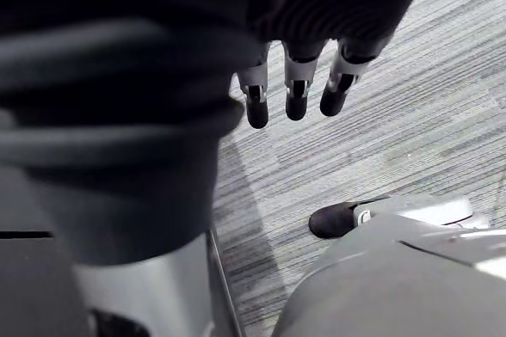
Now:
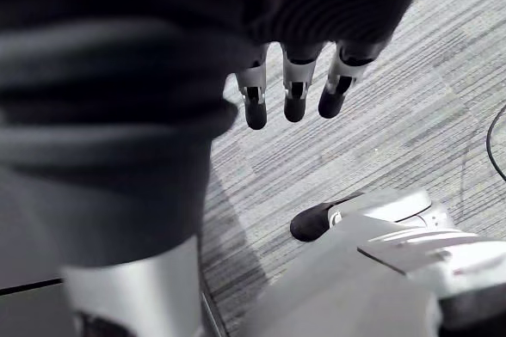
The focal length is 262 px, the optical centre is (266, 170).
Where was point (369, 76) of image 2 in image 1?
[412, 78]
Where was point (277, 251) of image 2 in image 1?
[292, 244]
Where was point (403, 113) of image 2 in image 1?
[442, 121]
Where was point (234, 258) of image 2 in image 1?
[248, 244]
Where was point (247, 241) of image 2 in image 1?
[262, 229]
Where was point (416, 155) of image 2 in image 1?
[451, 166]
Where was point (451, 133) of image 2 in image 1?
[490, 148]
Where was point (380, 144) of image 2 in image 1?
[414, 150]
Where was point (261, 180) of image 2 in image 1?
[284, 171]
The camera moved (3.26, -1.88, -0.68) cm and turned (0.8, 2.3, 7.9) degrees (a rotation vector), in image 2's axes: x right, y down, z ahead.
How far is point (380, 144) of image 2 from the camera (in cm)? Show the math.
Match in image 1: (414, 150)
Lens distortion: small
With the camera's turn undone = (414, 150) rotated by (-0.8, -2.3, -7.9) degrees = (396, 135)
Parallax in x = 396 - 380 = 16 px
Pixels from centre = 396 - 266 = 130 px
Depth = (focal length * move right - pixels from centre * move ahead) / parallax = (262 * 3.26 - 130 * (-0.68)) / 16 = (854.12 - (-88.4)) / 16 = 942.52 / 16 = 58.9 cm
